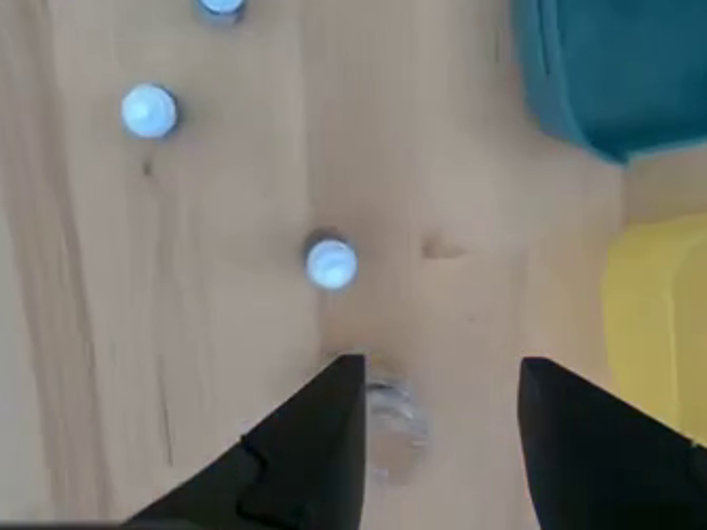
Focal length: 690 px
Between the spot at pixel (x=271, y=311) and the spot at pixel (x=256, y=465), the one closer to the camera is the spot at pixel (x=256, y=465).
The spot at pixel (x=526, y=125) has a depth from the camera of 297 millimetres.
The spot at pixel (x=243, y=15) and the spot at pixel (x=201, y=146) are 54 millimetres apart.
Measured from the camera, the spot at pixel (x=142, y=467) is 299 millimetres away.
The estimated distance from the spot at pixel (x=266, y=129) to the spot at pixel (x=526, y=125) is 112 millimetres.
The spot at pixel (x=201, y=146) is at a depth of 280 millimetres.
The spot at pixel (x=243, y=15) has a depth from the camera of 273 millimetres.
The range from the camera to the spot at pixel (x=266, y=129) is 282 millimetres.
